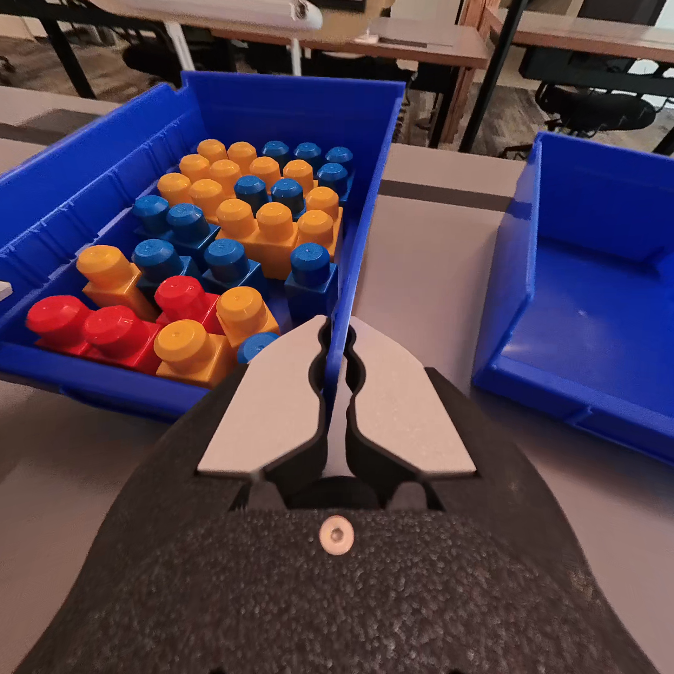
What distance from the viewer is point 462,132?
8.072 feet

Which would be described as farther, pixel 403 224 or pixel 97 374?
pixel 403 224

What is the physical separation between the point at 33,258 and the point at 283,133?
238mm

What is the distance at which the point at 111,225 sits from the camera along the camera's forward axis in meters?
0.213

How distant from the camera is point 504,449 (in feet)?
0.224

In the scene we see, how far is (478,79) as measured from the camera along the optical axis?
3505mm

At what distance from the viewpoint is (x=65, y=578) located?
15.3 centimetres

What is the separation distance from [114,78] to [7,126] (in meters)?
3.638

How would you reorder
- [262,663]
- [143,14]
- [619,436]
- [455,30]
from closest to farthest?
[262,663] → [619,436] → [143,14] → [455,30]

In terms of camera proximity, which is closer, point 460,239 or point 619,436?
point 619,436

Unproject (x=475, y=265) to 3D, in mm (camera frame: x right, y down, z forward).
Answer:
(160, -82, 327)

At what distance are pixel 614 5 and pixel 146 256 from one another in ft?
9.253

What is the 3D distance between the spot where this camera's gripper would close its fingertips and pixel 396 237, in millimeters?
247

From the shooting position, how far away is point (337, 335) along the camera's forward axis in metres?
0.116

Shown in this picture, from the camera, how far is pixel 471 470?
0.209ft

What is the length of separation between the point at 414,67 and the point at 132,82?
2805 millimetres

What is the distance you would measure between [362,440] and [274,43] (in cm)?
188.2

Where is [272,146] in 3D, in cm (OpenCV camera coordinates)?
(-6.1, -18.3, 27.1)

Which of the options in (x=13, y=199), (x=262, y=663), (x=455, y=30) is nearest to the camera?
(x=262, y=663)

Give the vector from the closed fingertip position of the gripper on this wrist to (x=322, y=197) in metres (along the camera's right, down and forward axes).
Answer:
(-0.011, -0.102, 0.081)

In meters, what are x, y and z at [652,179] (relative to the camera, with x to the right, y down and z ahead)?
(0.327, -0.163, 0.293)

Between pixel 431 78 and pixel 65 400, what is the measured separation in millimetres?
1717

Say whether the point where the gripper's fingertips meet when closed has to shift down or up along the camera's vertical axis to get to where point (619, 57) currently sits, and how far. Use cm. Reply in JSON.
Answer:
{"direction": "up", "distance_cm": 115.5}

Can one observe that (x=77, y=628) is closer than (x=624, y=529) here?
Yes

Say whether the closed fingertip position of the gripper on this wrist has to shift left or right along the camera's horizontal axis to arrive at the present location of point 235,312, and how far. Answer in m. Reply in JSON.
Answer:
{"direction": "left", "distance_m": 0.058}

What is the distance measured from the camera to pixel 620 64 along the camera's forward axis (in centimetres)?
119.2

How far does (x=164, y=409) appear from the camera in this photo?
13.4 cm
